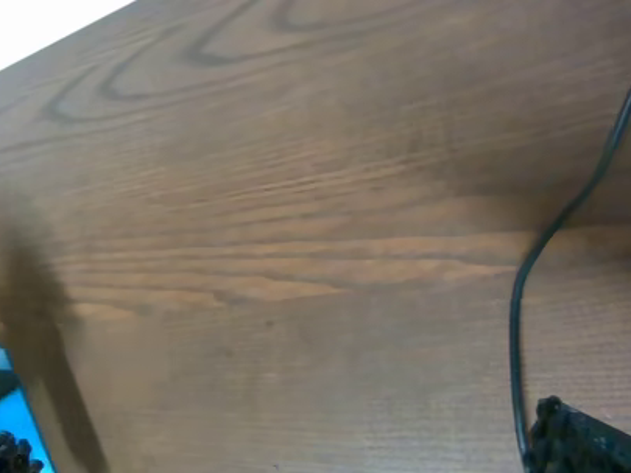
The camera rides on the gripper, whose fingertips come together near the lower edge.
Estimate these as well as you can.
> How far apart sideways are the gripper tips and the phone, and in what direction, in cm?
19.5 to the left
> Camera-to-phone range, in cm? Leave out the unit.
39.0
